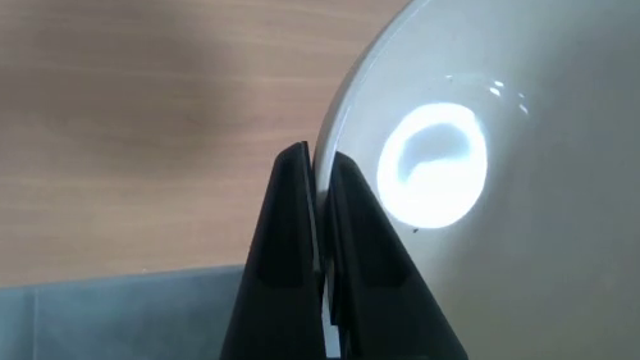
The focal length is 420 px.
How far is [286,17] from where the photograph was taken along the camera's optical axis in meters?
0.366

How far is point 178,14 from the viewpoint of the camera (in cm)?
32.6

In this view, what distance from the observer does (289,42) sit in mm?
364

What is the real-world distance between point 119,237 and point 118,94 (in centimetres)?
10.7

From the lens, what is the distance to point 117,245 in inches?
11.36

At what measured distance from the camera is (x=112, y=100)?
0.984ft

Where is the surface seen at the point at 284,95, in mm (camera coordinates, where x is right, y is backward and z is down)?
(-31, -356, -72)

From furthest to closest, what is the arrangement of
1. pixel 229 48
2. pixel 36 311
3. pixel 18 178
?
pixel 36 311, pixel 229 48, pixel 18 178

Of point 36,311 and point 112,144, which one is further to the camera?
point 36,311

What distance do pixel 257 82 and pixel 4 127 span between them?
189 mm

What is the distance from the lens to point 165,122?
31.5 cm

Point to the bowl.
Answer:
[517,165]

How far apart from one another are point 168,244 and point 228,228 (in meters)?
0.047

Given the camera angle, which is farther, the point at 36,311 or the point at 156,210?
the point at 36,311

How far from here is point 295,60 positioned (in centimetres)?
36.4

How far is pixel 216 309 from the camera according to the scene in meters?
1.002

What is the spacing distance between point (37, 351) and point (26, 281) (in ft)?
2.433

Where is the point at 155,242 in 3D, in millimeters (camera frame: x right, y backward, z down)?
(-122, -299, 46)
